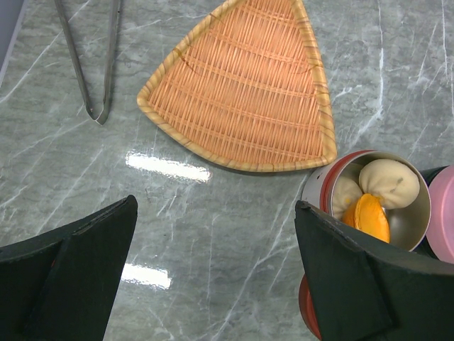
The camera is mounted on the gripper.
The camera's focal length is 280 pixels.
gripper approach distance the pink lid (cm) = 5
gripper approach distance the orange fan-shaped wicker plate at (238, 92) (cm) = 21
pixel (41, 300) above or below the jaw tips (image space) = below
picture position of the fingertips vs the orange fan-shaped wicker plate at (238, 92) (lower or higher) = lower
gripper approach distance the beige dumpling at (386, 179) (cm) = 9
